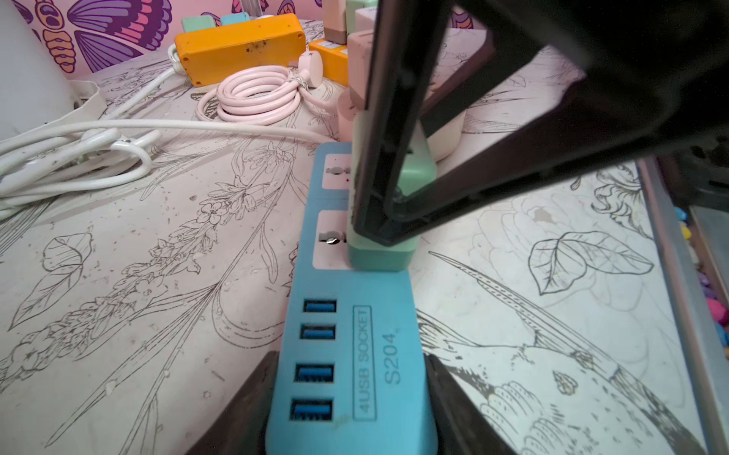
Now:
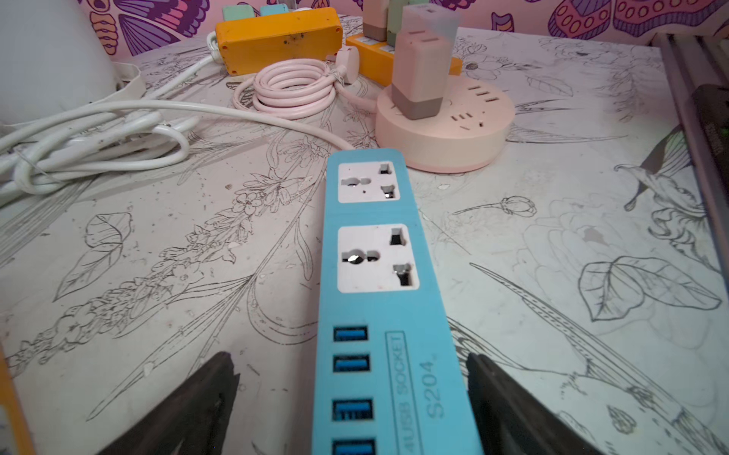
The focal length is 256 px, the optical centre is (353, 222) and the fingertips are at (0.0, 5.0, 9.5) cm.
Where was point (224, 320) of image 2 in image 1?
[189, 331]
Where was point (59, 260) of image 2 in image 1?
[15, 288]
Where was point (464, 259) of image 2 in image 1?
[423, 248]
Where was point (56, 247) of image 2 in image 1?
[11, 274]
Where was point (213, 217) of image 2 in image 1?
[177, 230]
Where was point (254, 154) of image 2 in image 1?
[220, 164]
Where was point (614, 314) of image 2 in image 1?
[560, 287]
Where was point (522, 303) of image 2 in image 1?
[477, 285]
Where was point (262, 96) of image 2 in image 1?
[227, 105]
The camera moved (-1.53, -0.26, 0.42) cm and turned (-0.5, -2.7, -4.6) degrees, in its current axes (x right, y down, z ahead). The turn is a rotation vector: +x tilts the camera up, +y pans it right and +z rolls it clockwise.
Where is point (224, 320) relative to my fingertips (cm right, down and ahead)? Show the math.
Same point in image 1: (189, 331)
Lens distortion: small
Without the rotation = (189, 331) rotated by (0.5, 2.7, 4.6) degrees = (198, 313)
Parallax in x = 198 - 224 = -26 px
Pixels from centre = 198 - 353 = -155 px
Depth = (focal length * move right - pixels from centre * move ahead) / parallax = (256 * (-1.53) - (-155) * 0.42) / (-26) = (-391.68 - (-65.1)) / (-26) = -326.58 / (-26) = 12.6 cm
Right of the camera ≈ -6.3 cm
Down from the camera ≈ 4.5 cm
From the fingertips = (right, down, depth) - fingertips = (-6.3, 4.5, 12.6) - (0.0, 5.0, 9.5) = (-6.3, -0.5, 3.1) cm
Between the fingers? no
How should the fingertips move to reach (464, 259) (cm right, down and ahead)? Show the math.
Same point in image 1: (423, 248)
Lens distortion: small
Without the rotation = (423, 248) rotated by (0.5, 2.7, 4.6) degrees = (434, 252)
Parallax in x = 434 - 464 = -30 px
Pixels from centre = 434 - 353 = 81 px
Depth = (focal length * move right - pixels from centre * move ahead) / parallax = (256 * (-1.53) - 81 * 0.42) / (-30) = (-391.68 - 34.02) / (-30) = -425.7 / (-30) = 14.2 cm
Right of the camera ≈ 6.2 cm
Down from the camera ≈ 1.9 cm
From the fingertips = (right, down, depth) - fingertips = (6.2, 1.9, 14.2) - (0.0, 5.0, 9.5) = (6.2, -3.1, 4.7) cm
Between the fingers? no
